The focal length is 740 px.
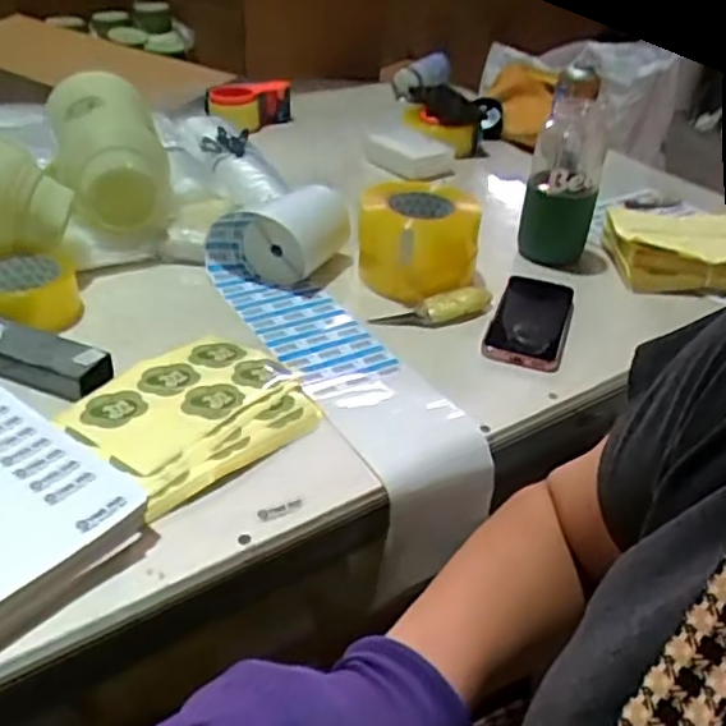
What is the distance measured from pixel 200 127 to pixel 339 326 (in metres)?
0.456

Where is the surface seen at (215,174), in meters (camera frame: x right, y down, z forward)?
(-0.197, -0.252, 0.986)

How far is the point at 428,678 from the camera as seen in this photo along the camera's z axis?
330 millimetres

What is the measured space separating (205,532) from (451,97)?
0.963 metres

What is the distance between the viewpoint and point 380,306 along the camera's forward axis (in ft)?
2.643

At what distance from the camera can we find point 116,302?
797 mm

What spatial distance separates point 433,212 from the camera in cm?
85.8

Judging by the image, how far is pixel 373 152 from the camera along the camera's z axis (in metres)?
1.087

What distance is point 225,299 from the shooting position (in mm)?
824

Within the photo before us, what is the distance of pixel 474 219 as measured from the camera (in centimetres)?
83.5

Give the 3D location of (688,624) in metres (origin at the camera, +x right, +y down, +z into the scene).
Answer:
(0.107, 0.086, 0.243)

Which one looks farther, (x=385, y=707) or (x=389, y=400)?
(x=389, y=400)

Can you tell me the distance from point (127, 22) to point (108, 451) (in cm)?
134.9

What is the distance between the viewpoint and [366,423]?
0.653m

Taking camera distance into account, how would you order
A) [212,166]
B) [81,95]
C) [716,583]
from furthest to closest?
[212,166], [81,95], [716,583]

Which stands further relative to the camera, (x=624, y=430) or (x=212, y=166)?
(x=212, y=166)

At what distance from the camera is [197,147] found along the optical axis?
100.7cm

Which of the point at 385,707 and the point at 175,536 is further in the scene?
the point at 175,536

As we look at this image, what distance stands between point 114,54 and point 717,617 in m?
1.701

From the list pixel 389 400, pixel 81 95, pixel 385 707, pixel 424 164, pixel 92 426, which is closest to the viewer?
pixel 385 707

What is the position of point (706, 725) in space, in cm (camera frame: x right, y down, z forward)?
(10.6, 11.2, 22.9)

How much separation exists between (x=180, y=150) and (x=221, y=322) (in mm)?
336

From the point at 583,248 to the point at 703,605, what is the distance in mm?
718
